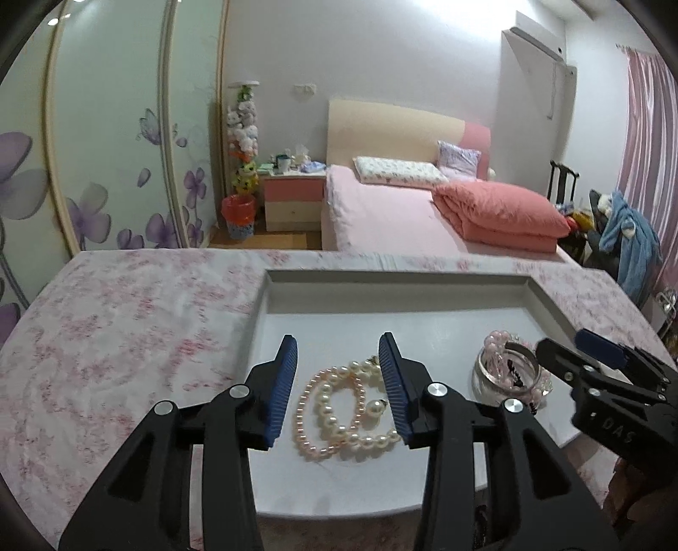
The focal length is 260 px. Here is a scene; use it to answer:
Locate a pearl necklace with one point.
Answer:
(339, 407)

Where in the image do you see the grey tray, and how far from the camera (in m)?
(394, 277), 0.264 m

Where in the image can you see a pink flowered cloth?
[127,330]

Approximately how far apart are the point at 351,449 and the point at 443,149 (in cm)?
226.7

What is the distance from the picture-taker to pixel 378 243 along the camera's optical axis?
104.8cm

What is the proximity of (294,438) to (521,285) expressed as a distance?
12.41 inches

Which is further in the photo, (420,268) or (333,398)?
(420,268)

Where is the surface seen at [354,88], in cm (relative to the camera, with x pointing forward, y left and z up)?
(169.9, -12.8, 149.0)

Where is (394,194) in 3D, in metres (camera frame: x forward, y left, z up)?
(1.542, -0.345, 0.503)

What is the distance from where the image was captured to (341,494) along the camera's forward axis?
0.389ft

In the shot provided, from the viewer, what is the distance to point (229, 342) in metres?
0.21

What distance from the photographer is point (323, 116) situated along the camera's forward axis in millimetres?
1818

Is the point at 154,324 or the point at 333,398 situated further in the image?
the point at 154,324

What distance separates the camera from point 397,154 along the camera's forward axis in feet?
6.44

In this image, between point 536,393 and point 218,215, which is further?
point 218,215

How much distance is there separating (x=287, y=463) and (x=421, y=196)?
1.68 metres

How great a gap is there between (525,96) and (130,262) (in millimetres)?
3158

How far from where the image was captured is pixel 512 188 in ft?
3.78

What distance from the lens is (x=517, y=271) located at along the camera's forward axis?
353 millimetres

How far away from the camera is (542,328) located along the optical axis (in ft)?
0.80

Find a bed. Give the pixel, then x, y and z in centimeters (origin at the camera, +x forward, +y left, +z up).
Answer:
(402, 212), at (131.7, -33.4, 33.1)
